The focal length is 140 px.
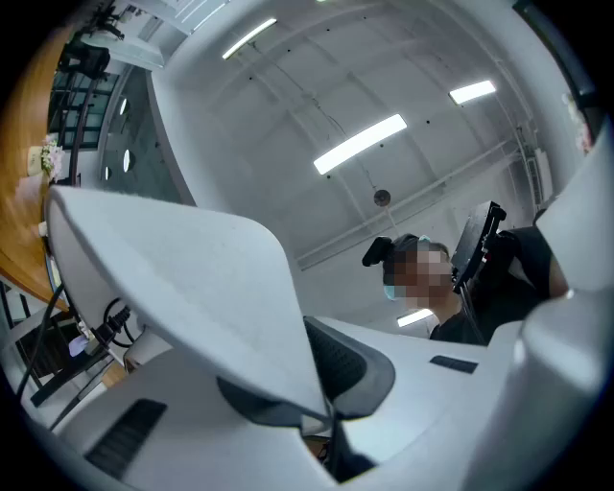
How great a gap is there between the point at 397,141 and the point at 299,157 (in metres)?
1.573

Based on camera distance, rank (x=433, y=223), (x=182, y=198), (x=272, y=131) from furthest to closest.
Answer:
(x=272, y=131), (x=433, y=223), (x=182, y=198)

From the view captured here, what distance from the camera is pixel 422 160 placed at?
1.674 metres

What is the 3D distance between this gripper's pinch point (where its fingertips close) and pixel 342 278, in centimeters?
238.1

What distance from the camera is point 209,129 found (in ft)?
6.629

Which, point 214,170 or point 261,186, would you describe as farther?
point 261,186

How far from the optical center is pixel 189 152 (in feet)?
4.747

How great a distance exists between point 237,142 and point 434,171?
3483 millimetres

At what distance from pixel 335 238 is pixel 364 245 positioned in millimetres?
468

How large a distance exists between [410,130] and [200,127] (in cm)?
355.5

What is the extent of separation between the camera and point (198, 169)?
1.515 metres

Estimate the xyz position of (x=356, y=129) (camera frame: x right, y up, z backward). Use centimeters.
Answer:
(76.7, 178.5, -181.5)

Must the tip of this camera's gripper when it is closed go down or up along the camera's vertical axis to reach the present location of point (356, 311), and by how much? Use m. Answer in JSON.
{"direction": "down", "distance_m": 1.166}

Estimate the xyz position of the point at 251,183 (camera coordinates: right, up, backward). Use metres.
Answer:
(-0.999, 1.136, -2.436)

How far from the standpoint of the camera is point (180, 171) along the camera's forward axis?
1224 mm

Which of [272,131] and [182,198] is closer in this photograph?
[182,198]

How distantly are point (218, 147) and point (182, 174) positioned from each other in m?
1.321

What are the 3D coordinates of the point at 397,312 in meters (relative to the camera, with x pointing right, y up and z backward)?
(1.678, -1.230, -2.275)

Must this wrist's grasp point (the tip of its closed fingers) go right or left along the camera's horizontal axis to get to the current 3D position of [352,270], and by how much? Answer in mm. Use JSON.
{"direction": "right", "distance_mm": 742}

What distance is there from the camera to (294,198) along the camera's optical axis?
239.2cm

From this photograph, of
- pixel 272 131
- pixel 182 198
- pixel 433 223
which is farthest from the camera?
pixel 272 131

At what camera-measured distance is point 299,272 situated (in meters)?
2.481

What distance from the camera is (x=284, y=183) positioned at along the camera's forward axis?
2366mm

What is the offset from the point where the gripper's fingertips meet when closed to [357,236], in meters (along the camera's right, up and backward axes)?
(0.777, 0.196, -2.053)

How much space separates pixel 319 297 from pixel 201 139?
3.488m

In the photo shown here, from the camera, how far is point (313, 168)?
2190 millimetres

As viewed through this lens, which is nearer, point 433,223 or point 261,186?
point 433,223
